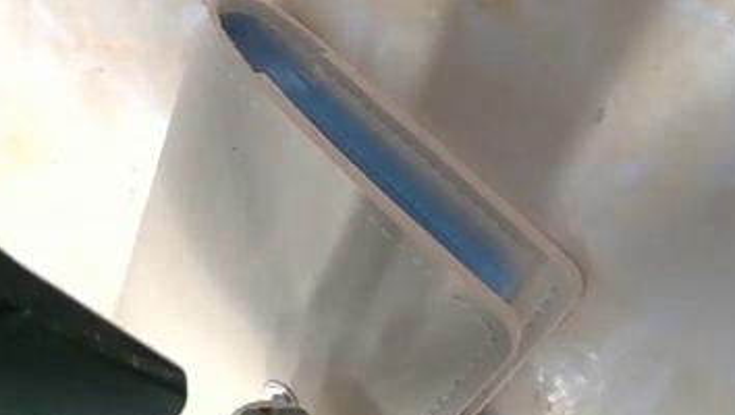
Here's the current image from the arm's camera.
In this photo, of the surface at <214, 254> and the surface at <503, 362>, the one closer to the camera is the surface at <503, 362>.
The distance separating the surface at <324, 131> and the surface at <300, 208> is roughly 0.5 in.
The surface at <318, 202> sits 5.5 in from the camera.
